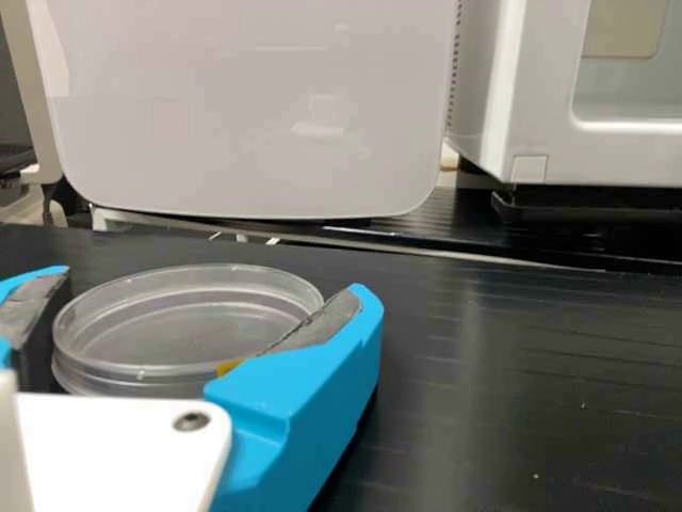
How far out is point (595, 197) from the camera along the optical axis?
28.8 cm

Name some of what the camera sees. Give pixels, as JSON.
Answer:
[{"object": "petri dish", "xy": [192, 315]}]

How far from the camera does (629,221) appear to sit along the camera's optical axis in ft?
0.93

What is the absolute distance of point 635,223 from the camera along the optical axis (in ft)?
0.93

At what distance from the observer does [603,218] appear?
284 millimetres

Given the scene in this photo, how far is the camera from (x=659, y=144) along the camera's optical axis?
262mm

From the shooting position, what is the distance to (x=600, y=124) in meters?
0.26

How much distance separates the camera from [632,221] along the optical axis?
0.28 metres

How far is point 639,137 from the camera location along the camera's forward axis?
262 millimetres

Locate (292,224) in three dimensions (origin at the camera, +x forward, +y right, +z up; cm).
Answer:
(33.5, -3.4, 2.1)
